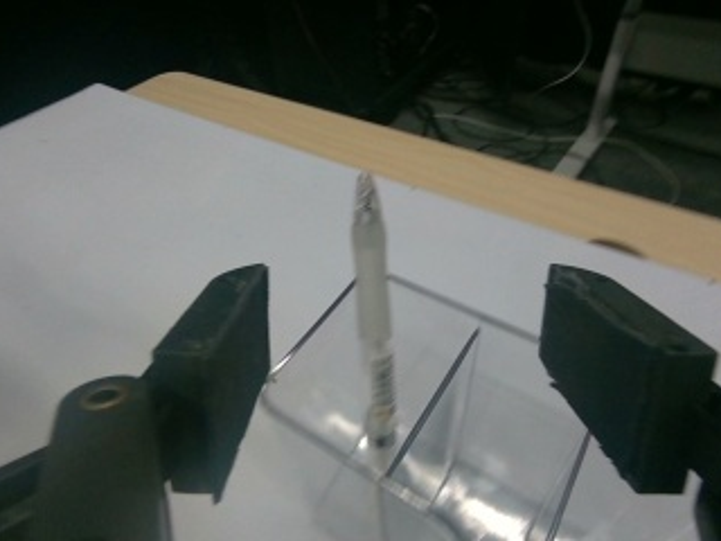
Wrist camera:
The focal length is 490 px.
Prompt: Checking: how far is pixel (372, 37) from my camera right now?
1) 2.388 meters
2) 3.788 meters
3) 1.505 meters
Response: 3

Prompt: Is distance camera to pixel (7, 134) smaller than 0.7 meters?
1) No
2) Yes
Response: 2

